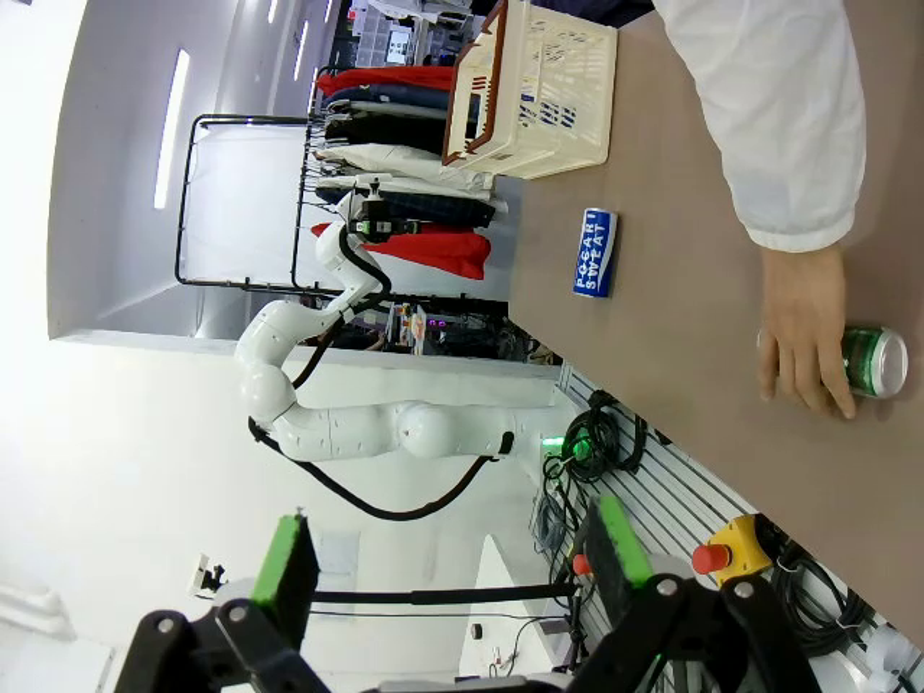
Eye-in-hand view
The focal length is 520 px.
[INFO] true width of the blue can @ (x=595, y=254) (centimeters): 5.3
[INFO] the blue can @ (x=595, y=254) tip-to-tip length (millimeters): 132
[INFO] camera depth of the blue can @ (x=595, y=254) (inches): 29.4
